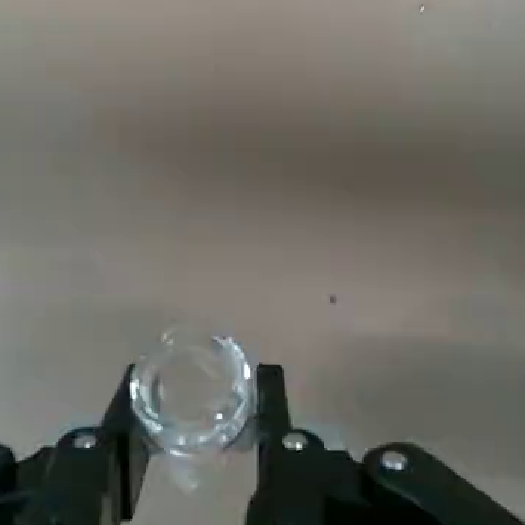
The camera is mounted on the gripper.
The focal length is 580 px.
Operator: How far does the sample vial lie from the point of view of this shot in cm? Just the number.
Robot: 13.0
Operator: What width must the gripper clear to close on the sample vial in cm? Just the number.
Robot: 2.9
